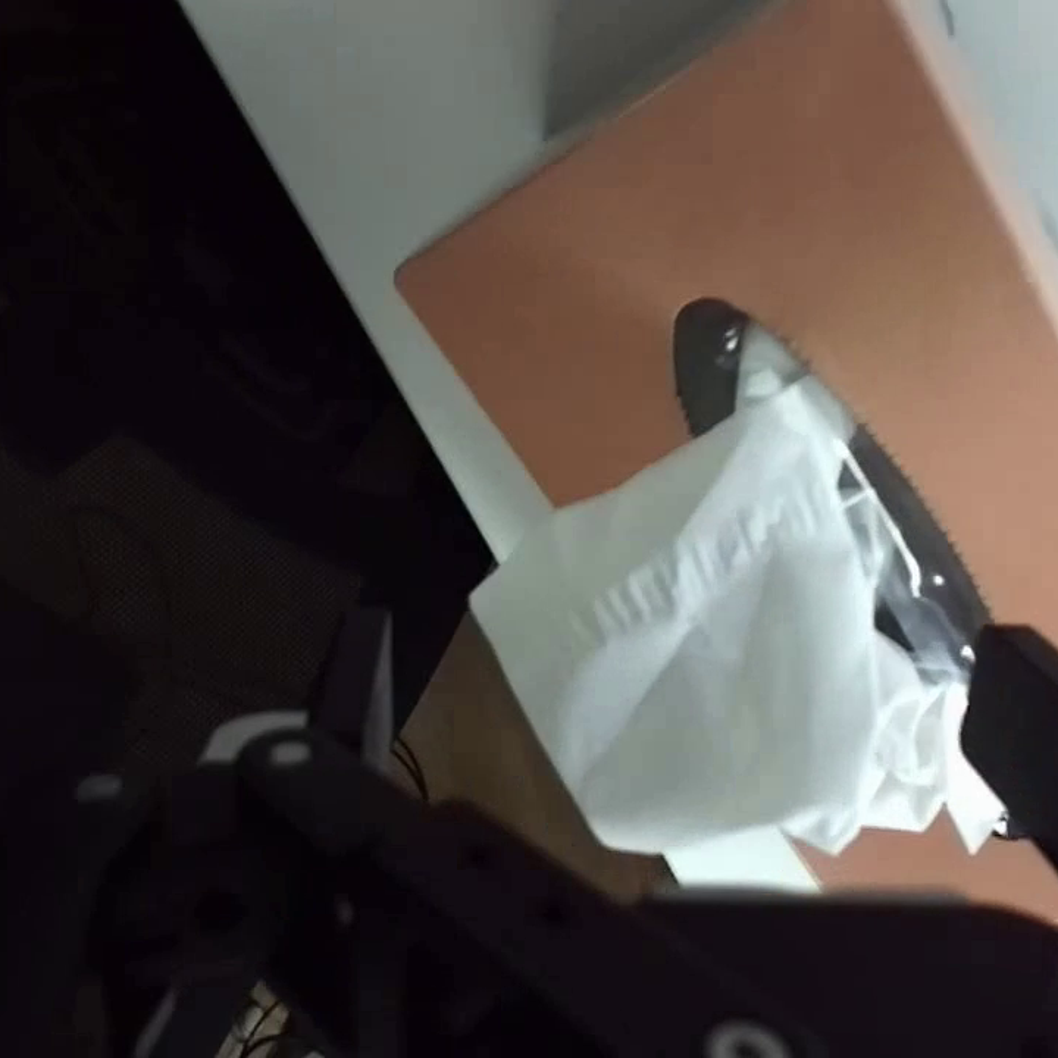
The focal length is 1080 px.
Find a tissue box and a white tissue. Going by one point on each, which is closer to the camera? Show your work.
Tissue box: at (794, 188), depth ≈ 20.4 cm
White tissue: at (729, 707), depth ≈ 18.0 cm
Comparison: 18.0 < 20.4
Closer to the camera: white tissue
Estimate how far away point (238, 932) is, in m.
0.115
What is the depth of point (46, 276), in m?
0.503
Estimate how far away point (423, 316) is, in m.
0.248
